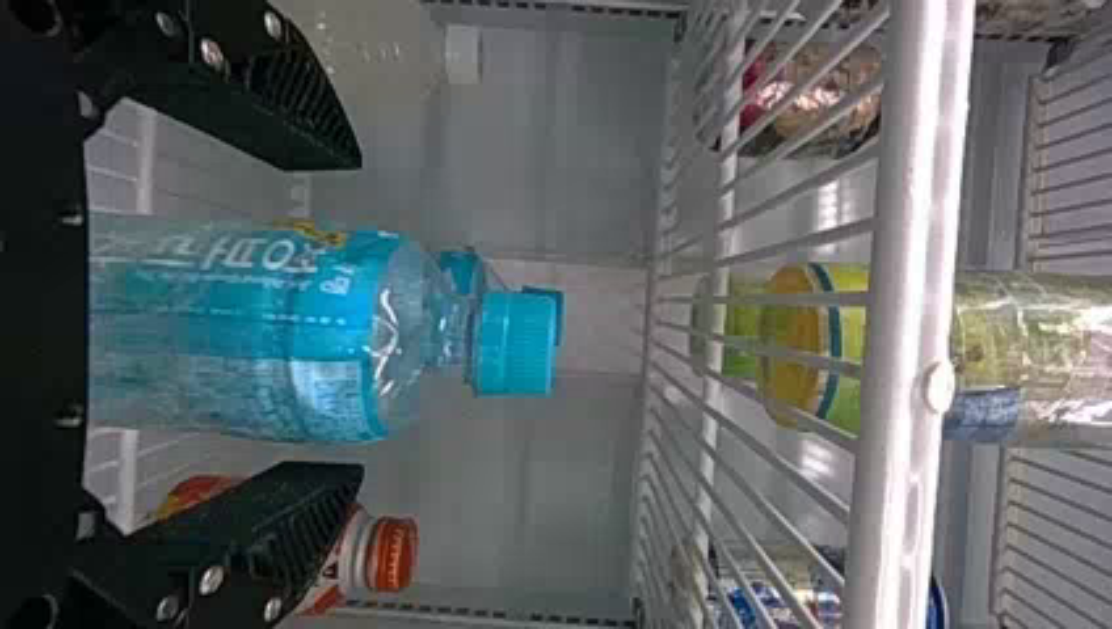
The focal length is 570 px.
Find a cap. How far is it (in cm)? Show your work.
Position in the image: (515, 334)
Opposite edges: (514, 294), (514, 394)
Size in pixels = 394 - 294 = 100 px
Real size ≈ 2.9 cm
Distance = focal length · real size / size in pixels = 570 · 2.9 / 100 = 16.5 cm
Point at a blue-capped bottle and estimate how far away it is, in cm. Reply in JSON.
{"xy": [276, 328], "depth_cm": 14.0}
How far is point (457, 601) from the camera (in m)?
0.438
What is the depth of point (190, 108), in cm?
13.4
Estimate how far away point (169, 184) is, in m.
0.320
